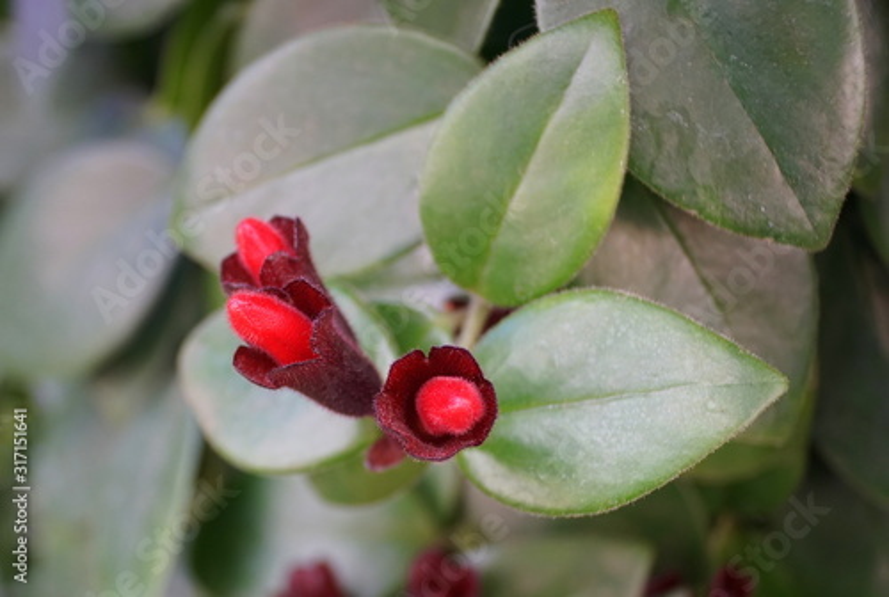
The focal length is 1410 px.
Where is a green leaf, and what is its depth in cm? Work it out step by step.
Position in the image: (608, 400)
Edges: (459, 457), (776, 372)
Size in pixels = √((776 - 459)² + (457 - 372)²) = 328 px
True size ≈ 3.8 cm
Depth = focal length × true size / size in pixels = 1410 × 3.8 / 328 = 16.3 cm
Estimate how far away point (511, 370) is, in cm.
17.5
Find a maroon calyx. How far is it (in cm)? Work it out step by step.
Position in the image: (436, 404)
Edges: (374, 411), (495, 395)
Size in pixels = √((495 - 374)² + (411 - 395)²) = 122 px
True size ≈ 1.4 cm
Depth = focal length × true size / size in pixels = 1410 × 1.4 / 122 = 16.2 cm
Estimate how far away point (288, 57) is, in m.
0.212
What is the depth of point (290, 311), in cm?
16.1
